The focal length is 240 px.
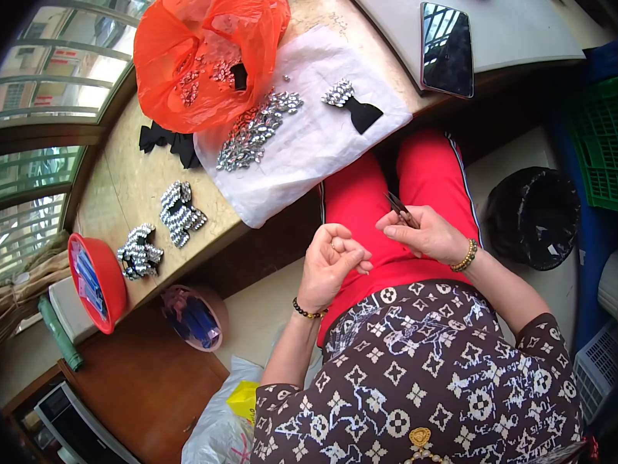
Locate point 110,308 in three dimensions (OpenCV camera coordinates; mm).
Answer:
(-562, 207, 467)

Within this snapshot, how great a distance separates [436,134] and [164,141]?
20.97 inches

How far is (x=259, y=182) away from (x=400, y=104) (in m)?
0.250

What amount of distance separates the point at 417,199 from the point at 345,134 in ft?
0.566

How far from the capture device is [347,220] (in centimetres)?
41.4

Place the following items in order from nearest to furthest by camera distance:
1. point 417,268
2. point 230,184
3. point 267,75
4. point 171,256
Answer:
point 267,75 → point 417,268 → point 230,184 → point 171,256

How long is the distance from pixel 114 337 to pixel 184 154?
1.063 meters

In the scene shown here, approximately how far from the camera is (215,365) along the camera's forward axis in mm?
1133

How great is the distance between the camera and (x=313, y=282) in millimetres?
299

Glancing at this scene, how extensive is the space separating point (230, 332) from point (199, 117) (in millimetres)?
1083

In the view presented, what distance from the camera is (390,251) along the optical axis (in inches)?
16.30

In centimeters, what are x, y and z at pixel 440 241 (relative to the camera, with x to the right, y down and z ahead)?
(15.9, 1.1, 25.8)

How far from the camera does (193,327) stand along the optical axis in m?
0.971

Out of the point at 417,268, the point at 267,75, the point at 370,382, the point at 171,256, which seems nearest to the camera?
the point at 370,382

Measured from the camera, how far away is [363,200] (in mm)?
402

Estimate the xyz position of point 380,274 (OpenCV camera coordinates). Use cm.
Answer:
(11.6, 6.9, 37.3)

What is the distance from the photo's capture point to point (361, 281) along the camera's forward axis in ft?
1.268

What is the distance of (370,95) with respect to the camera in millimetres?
303

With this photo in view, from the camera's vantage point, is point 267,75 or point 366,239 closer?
point 267,75

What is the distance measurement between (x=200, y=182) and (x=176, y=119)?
0.138 metres

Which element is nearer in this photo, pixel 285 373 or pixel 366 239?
pixel 285 373

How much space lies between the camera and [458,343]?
7.09 inches
